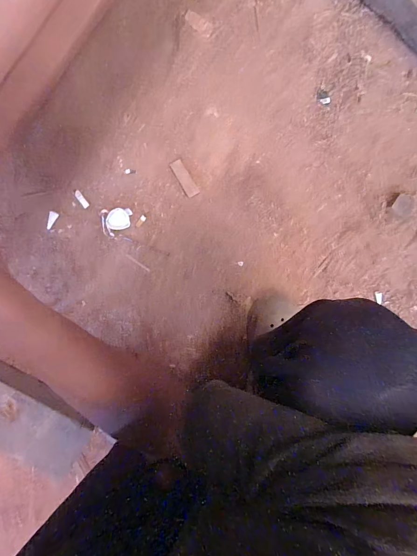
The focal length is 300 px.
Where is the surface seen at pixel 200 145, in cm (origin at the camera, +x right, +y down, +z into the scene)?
(-1.6, -26.7, 60.4)

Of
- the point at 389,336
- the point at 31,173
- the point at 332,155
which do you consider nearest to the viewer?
the point at 389,336

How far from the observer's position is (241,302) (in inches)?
25.03

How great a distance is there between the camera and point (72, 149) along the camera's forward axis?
1.887 feet

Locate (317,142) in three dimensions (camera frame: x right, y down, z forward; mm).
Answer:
(232, -287, 635)

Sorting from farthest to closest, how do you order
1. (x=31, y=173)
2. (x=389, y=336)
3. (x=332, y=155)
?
1. (x=332, y=155)
2. (x=31, y=173)
3. (x=389, y=336)

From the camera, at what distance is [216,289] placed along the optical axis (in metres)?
0.637

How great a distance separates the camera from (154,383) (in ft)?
2.055

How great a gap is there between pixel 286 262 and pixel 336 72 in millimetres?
405

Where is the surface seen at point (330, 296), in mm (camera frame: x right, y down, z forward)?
(275, 42, 674)

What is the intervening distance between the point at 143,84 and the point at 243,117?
0.203 meters

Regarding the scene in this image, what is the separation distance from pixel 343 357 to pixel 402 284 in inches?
20.71

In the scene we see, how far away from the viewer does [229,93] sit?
1.987 ft

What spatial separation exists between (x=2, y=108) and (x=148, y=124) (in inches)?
9.39

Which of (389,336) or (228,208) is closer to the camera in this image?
(389,336)

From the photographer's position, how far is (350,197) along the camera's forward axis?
652mm

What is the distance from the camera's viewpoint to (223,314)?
2.099 feet

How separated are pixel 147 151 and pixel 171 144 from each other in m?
0.050

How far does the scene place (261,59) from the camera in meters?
0.605

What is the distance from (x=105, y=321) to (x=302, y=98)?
61.6 centimetres

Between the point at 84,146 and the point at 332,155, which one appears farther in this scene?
the point at 332,155

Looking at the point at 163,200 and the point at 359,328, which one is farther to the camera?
the point at 163,200

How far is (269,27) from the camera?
1.959ft
